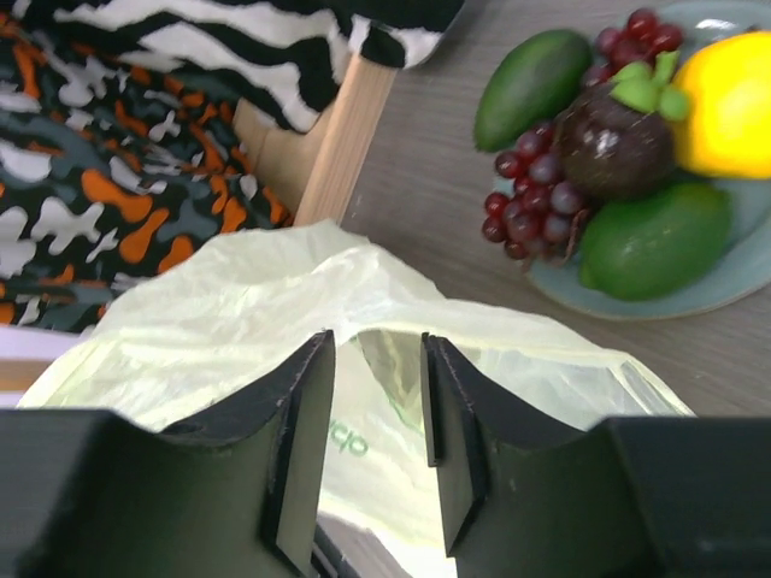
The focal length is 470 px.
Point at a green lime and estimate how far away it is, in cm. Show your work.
Position in the image: (655, 241)
Opposite edges: (643, 199), (673, 292)
Apparent span = √((673 − 643)² + (292 − 199)²) = 98 px
Real span ≈ 5.6 cm
Distance from the camera = focal length × real span / apparent span = 470 × 5.6 / 98 = 26.9 cm
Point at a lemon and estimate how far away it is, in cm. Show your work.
Position in the image: (729, 101)
Opposite edges: (718, 42), (718, 176)
Apparent span = 176 − 42 = 134 px
Real span ≈ 6.7 cm
Distance from the camera = focal length × real span / apparent span = 470 × 6.7 / 134 = 23.5 cm
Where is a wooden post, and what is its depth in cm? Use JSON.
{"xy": [343, 134], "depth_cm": 50.2}
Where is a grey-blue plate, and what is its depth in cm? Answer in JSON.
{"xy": [736, 283], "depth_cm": 27.1}
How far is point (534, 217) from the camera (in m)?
0.310
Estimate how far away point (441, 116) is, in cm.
46.6
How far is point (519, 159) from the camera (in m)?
0.323
